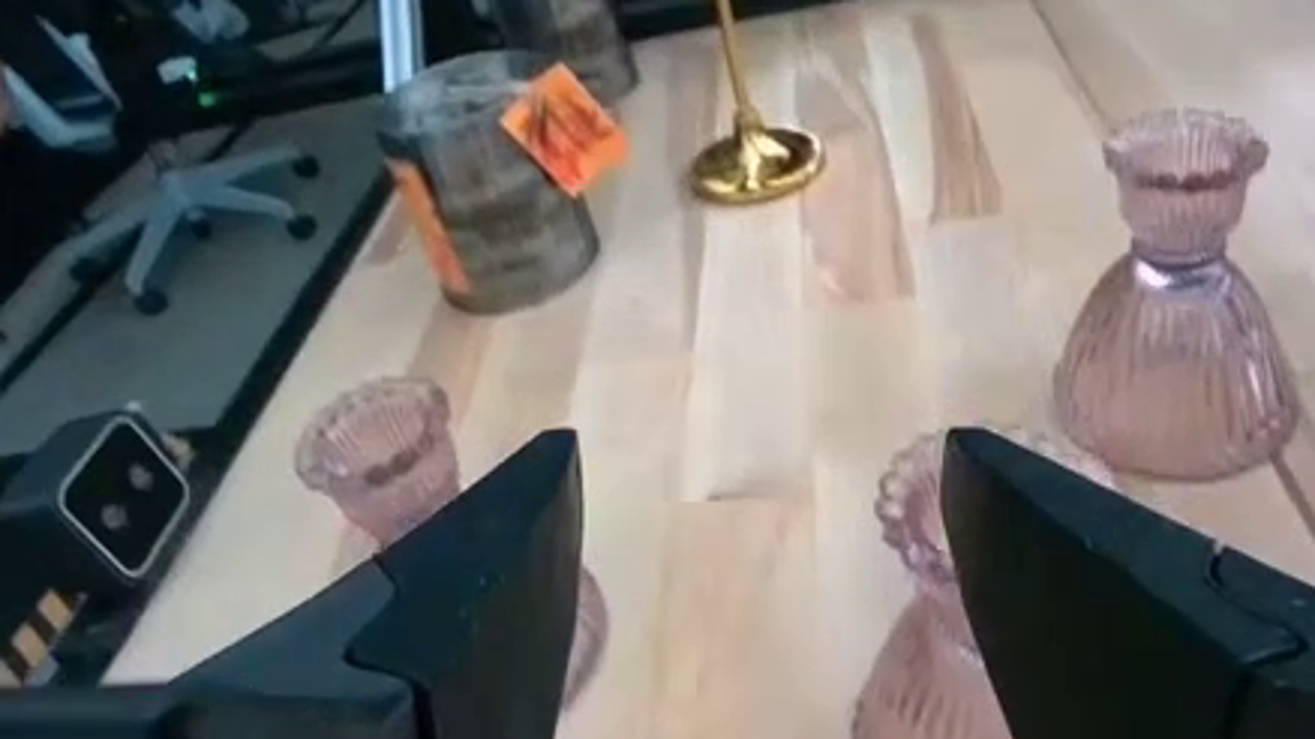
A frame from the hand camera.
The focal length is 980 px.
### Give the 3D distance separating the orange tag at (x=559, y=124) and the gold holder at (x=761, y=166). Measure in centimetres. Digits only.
11.0

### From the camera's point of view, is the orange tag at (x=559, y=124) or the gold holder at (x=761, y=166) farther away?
gold holder

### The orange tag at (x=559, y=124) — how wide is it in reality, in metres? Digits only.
0.045

